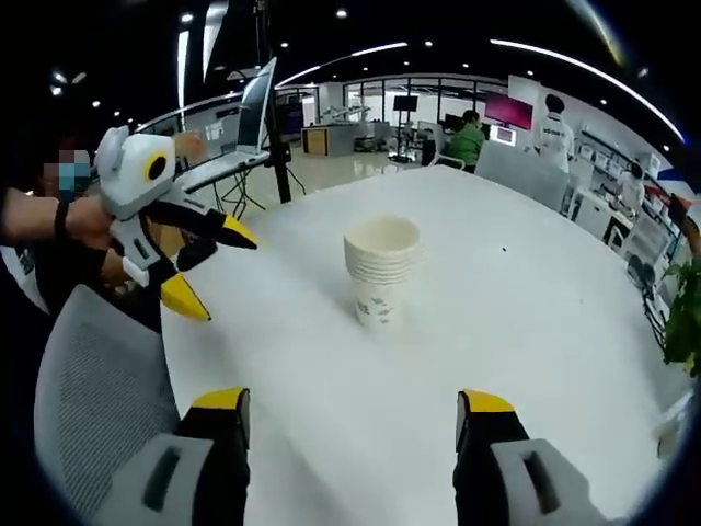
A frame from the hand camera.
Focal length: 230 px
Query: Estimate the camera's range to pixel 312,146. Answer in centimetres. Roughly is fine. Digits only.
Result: 433
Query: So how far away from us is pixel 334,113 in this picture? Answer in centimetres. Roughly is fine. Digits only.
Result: 401
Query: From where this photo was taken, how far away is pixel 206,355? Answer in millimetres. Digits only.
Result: 240
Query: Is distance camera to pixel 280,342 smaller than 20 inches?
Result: Yep.
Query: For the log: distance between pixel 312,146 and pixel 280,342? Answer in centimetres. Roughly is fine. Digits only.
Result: 510
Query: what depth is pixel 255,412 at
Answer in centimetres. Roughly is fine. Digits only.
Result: 19
